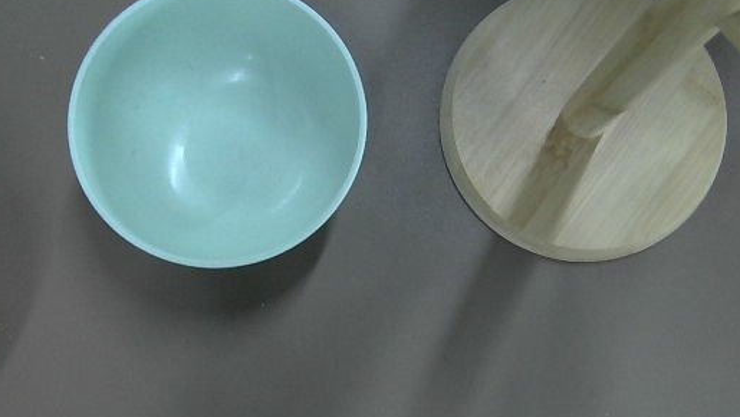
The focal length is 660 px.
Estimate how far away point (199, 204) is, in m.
0.343
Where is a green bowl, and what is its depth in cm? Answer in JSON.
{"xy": [219, 115], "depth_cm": 34.9}
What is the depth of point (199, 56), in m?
0.334
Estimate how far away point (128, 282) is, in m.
0.350
